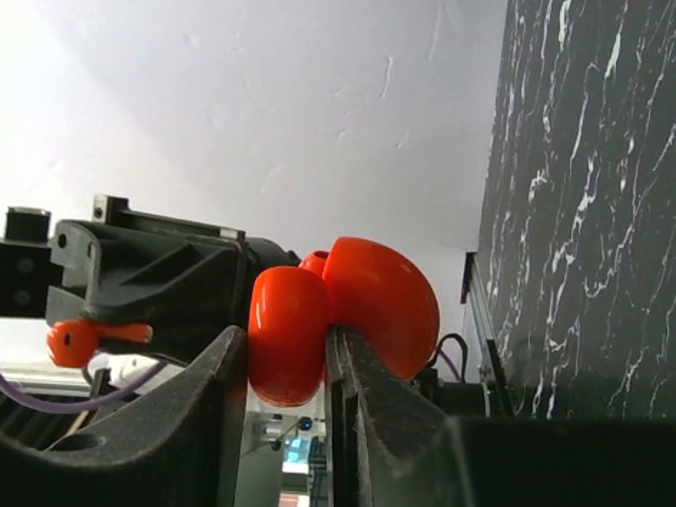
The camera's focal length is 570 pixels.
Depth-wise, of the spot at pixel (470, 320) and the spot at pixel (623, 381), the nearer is the spot at pixel (623, 381).
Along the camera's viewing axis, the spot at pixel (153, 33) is 30 in out.
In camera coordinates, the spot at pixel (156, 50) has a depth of 31 in.
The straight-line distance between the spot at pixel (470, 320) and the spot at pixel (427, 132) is 12 in.
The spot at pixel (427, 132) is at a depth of 32 in.
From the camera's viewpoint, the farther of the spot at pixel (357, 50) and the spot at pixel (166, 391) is the spot at pixel (357, 50).
